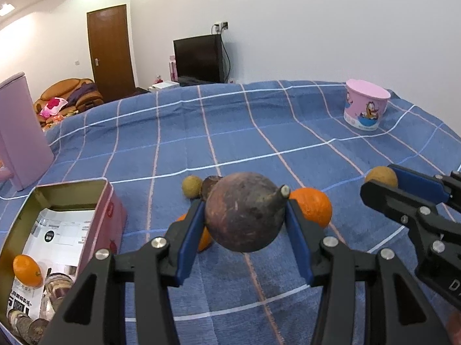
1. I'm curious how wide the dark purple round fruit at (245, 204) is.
4 centimetres
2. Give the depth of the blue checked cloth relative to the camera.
34 centimetres
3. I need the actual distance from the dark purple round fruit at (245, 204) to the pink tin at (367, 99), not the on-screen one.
34 centimetres
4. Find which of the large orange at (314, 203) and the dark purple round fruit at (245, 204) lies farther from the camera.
the large orange
